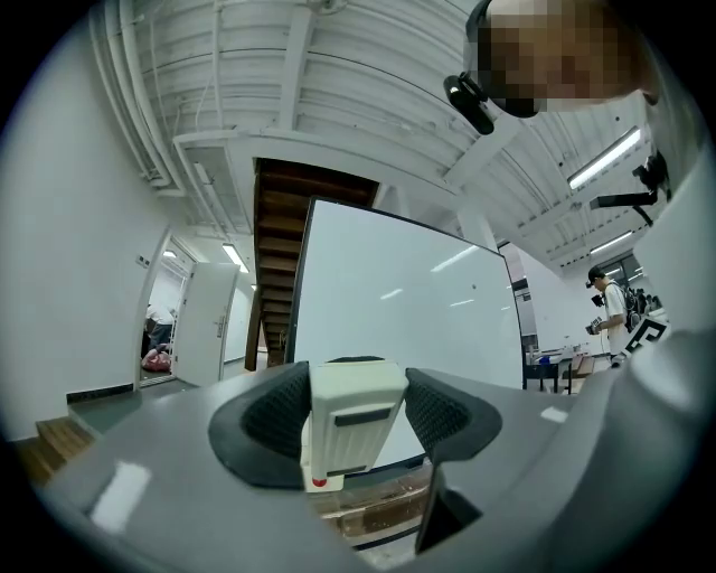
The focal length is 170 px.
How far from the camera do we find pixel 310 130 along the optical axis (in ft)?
3.780

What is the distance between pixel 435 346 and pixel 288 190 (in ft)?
6.315

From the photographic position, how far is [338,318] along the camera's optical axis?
46.1 cm

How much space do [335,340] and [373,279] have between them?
222 mm

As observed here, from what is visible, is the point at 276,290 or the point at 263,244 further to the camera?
the point at 276,290

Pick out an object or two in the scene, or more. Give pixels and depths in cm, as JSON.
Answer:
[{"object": "eraser", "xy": [359, 392], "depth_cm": 8.9}]

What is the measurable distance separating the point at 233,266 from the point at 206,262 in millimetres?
555

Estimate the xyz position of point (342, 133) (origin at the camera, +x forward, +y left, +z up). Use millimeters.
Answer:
(1203, 135, 1338)

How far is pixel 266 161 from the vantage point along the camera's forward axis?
1422 millimetres

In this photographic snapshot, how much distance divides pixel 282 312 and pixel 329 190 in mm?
1982

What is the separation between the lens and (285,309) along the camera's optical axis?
8.486ft

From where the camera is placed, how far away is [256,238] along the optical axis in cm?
176.2

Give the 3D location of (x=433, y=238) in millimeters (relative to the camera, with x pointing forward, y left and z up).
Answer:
(697, -333, 200)

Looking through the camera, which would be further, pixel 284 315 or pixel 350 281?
pixel 284 315

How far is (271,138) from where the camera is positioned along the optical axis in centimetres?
101.7

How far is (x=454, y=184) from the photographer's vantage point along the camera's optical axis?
1493mm

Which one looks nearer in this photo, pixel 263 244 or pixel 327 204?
pixel 327 204

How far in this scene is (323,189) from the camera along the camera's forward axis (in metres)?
1.624
